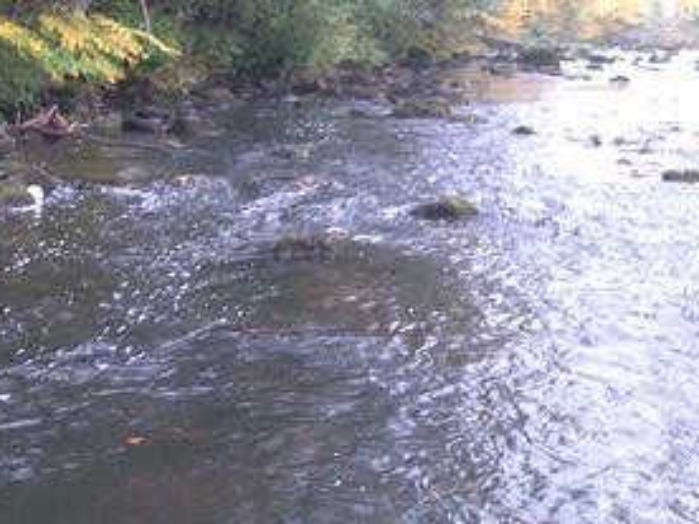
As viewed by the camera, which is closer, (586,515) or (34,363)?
(586,515)

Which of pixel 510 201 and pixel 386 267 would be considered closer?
pixel 386 267

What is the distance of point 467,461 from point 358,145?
1255 centimetres

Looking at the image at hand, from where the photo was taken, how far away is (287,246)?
10806 millimetres

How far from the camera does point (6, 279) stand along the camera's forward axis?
9582 millimetres

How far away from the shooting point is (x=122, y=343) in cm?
807

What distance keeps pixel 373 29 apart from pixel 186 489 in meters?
29.0

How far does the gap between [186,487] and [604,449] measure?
217cm

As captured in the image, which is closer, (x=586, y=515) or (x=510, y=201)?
(x=586, y=515)

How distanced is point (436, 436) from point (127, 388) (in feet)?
6.02

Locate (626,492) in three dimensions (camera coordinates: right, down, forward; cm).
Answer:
(128, 106, 594)

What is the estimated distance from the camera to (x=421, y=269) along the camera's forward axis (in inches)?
411

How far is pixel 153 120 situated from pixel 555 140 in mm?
6433

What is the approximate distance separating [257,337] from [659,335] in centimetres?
275

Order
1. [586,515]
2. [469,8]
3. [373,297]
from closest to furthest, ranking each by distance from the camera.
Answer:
1. [586,515]
2. [373,297]
3. [469,8]

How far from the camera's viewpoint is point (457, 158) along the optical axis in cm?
1737

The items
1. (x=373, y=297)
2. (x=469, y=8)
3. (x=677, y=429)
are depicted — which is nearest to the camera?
(x=677, y=429)

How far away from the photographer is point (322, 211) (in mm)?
13029

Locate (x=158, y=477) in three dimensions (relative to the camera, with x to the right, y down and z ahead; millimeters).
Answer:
(-900, 1006, 5865)

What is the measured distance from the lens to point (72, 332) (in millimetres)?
8254

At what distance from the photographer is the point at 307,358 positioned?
782 cm

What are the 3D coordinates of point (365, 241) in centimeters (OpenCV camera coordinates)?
(15, -19, 1150)

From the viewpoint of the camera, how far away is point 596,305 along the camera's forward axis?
949 cm
